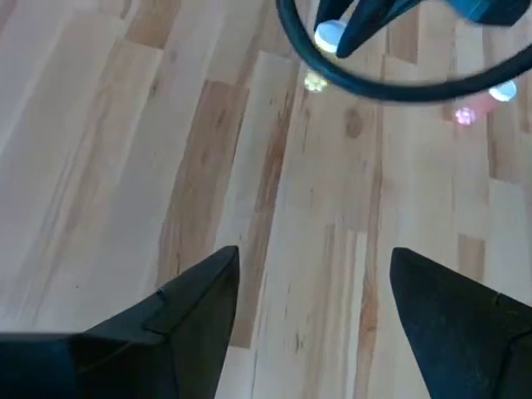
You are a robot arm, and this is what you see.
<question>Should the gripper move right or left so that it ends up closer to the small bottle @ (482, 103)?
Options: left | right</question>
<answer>right</answer>
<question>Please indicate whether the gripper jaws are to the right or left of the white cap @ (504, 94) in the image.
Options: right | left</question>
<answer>left</answer>
